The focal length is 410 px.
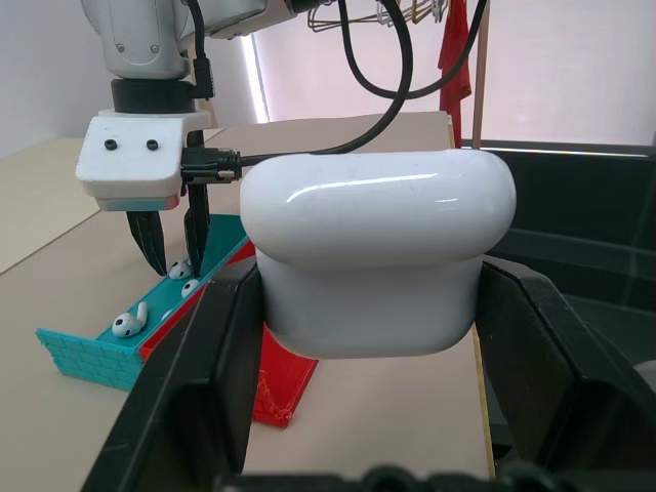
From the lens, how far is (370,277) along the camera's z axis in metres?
0.085

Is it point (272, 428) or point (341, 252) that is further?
point (272, 428)

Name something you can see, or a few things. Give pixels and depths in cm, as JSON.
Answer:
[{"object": "white case", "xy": [377, 246], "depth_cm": 7.4}]

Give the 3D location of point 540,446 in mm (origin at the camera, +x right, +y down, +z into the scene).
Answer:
(35, 33, 66)

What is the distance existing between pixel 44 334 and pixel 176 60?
169 mm

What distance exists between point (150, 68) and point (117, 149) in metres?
0.058

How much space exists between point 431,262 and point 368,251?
13mm

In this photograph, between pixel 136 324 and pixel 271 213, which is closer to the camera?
pixel 271 213

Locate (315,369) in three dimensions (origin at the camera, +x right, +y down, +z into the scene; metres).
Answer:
(-0.007, 0.063, 0.213)

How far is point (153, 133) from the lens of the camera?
207 mm

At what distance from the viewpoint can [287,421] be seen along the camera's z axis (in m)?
0.183

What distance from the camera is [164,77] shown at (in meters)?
0.231

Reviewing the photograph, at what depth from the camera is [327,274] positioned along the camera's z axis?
0.084 meters

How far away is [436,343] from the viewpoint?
91 millimetres

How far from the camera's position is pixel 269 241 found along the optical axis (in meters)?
0.075

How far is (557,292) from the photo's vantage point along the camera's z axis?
0.239 ft

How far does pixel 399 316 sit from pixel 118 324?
0.216 m

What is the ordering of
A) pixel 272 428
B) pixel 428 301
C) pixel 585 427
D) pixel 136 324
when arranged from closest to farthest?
1. pixel 585 427
2. pixel 428 301
3. pixel 272 428
4. pixel 136 324
